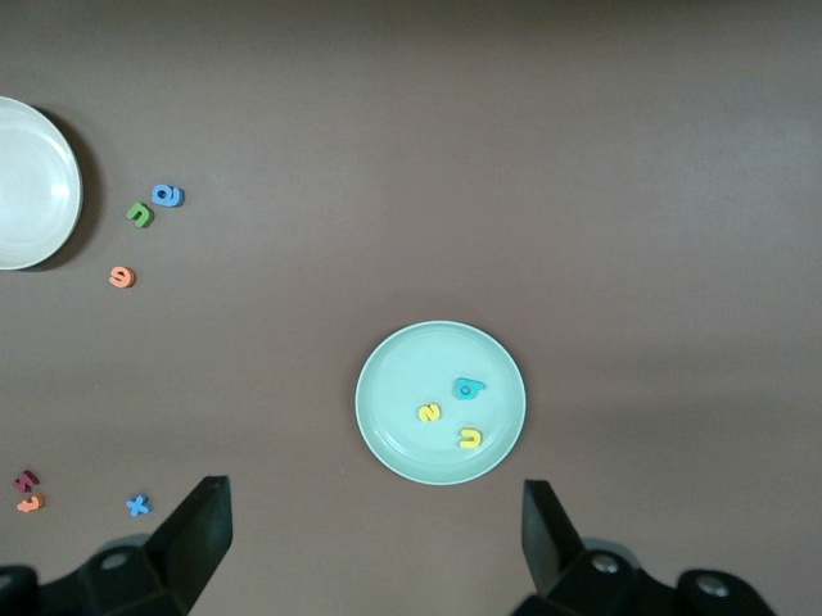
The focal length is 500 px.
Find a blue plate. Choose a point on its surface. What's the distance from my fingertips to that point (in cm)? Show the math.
Where the fingertips would meet: pixel (381, 490), depth: about 16.4 cm
Blue plate: pixel (441, 390), depth: about 60.0 cm
Forward = object depth - fingertip depth = 60.0 - 16.4 = 43.6 cm
Right of the fingertips: about 4.3 cm
Down from the fingertips: about 3.7 cm
Total distance = sqrt(forward^2 + right^2 + down^2) = sqrt(43.6^2 + 4.3^2 + 3.7^2) = 44.0 cm
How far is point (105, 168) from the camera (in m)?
0.593
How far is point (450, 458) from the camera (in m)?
0.605
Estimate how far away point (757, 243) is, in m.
0.560
